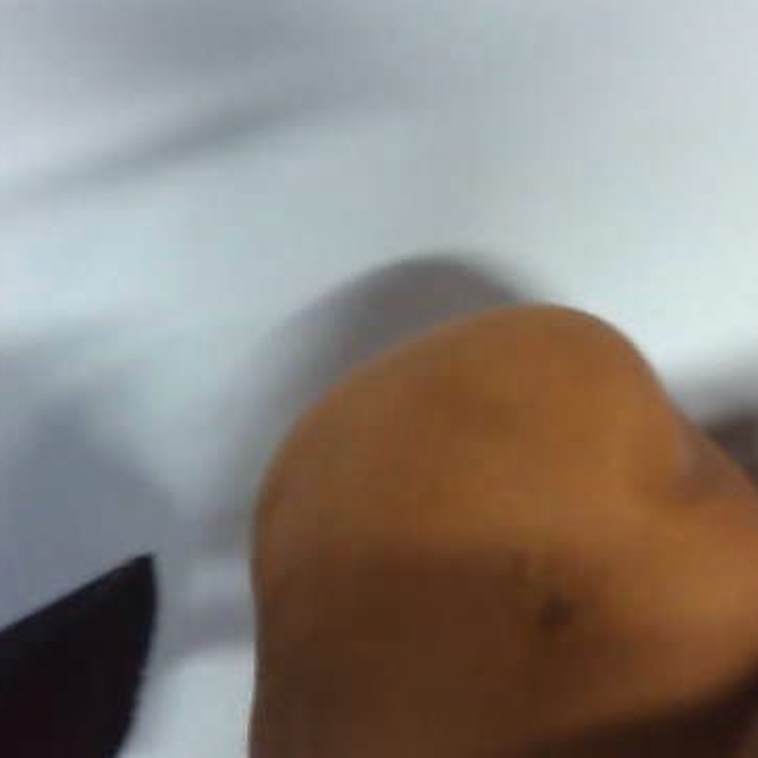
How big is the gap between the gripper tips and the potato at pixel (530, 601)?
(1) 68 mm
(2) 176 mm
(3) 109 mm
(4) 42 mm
4

